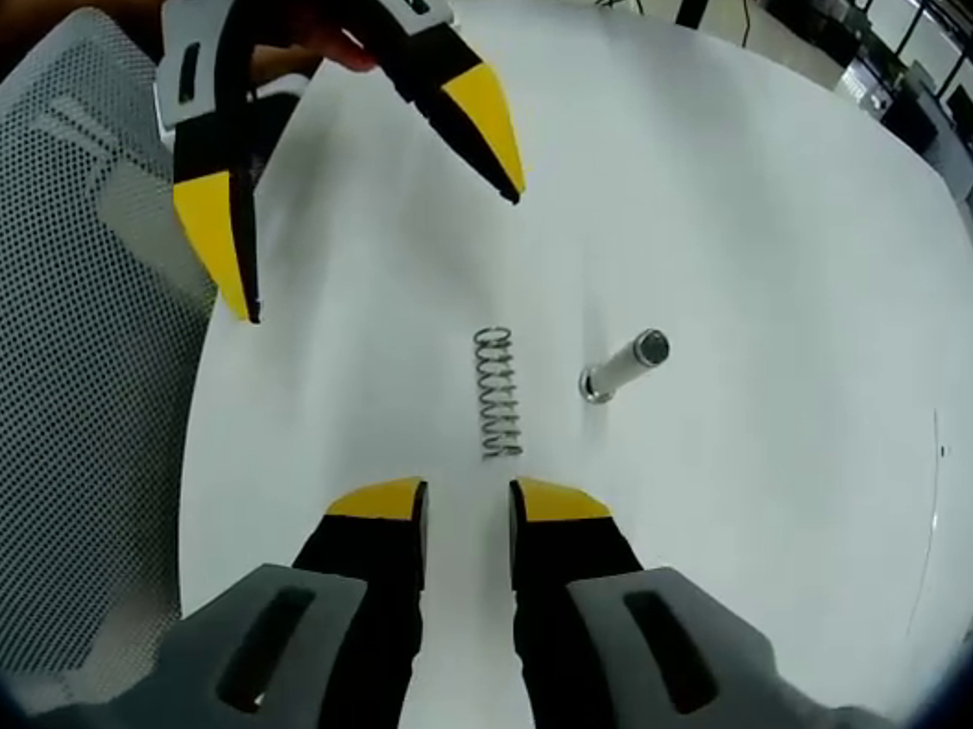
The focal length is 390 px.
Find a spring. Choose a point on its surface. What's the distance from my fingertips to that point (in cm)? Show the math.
Where the fingertips would meet: pixel (466, 493), depth ~ 12.5 cm
Spring: pixel (495, 360), depth ~ 16.4 cm
Forward = object depth - fingertip depth = 16.4 - 12.5 = 3.9 cm
Right of the fingertips ~ 1.3 cm
Down from the fingertips ~ -4.2 cm
Straight-line distance = sqrt(forward**2 + right**2 + down**2) = sqrt(3.9**2 + 1.3**2 + (-4.2)**2) = 5.9 cm
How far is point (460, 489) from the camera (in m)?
0.144
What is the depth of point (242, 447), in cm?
15.3
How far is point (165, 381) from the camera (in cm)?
18.2
